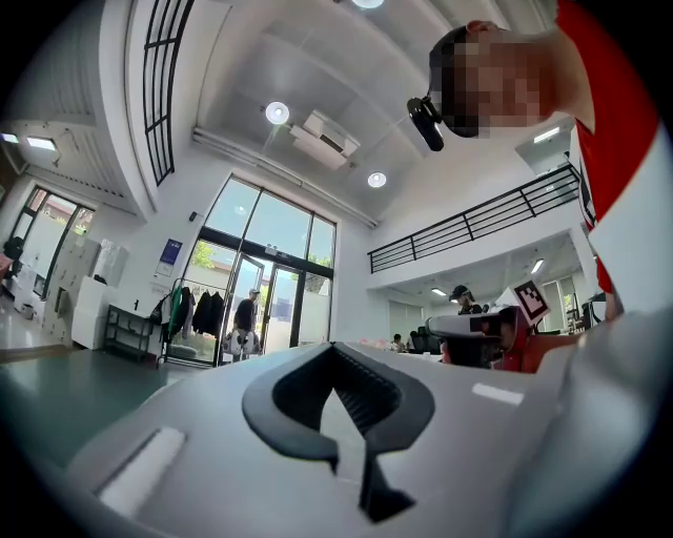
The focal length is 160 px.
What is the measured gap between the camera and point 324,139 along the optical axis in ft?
9.269

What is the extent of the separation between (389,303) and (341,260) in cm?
251.4

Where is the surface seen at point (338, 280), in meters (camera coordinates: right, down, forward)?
(0.132, 0.384, 4.302)

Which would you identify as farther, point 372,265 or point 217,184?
point 372,265

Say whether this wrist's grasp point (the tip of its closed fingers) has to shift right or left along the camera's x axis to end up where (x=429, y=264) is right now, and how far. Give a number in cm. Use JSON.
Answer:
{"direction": "right", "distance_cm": 241.8}

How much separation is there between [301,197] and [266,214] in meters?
1.114

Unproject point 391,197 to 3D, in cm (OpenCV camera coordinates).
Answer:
(207.9, -246.2, 519.2)

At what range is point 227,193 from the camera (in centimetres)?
324.7

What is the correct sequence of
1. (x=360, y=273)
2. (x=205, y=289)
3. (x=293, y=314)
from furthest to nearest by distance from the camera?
1. (x=360, y=273)
2. (x=293, y=314)
3. (x=205, y=289)

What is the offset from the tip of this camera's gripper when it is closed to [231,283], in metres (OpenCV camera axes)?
(-2.041, 0.293, 2.753)

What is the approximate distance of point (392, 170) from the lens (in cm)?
462.5

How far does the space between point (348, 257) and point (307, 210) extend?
1.924m

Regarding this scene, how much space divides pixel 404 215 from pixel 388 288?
2588 mm

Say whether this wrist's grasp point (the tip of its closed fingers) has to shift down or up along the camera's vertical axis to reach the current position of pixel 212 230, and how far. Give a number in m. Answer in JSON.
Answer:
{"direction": "up", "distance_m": 0.800}

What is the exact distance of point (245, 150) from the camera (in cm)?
301.7

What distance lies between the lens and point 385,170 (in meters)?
4.655

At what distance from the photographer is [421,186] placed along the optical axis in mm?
4303

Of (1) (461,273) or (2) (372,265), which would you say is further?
(2) (372,265)

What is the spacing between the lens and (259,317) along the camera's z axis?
309.2 cm

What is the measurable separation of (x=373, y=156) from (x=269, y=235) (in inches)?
153.64

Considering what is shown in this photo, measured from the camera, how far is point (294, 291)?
3.771 meters

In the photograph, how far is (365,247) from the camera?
17.728ft

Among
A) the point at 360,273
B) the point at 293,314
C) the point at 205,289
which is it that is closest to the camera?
the point at 205,289

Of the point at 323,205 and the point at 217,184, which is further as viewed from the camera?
the point at 323,205

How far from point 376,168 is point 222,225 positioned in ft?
15.634

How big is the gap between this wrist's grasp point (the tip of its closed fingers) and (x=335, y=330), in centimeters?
399.5

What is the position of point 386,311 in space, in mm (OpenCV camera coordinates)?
(1829, 1571, 5183)
